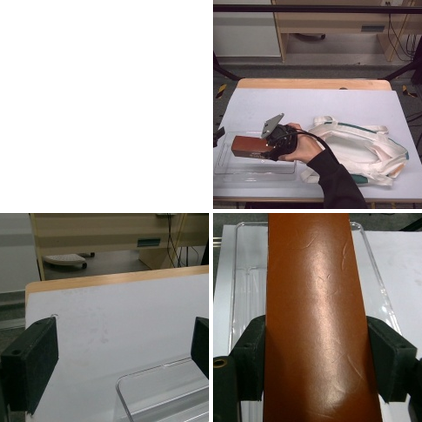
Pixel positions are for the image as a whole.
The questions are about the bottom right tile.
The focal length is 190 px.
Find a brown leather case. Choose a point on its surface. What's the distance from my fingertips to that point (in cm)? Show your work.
Where the fingertips would meet: at (313, 328), depth ≈ 11.2 cm
Brown leather case: at (317, 321), depth ≈ 8.9 cm
Ahead = object depth - fingertip depth = 8.9 - 11.2 = -2.3 cm
Right of the fingertips ≈ 0.0 cm
Down from the fingertips ≈ -0.5 cm
Straight-line distance = √(ahead² + right² + down²) = √((-2.3)² + 0.0² + (-0.5)²) = 2.4 cm
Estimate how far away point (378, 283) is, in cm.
29.8
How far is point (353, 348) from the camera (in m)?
0.086
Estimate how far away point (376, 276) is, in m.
0.305
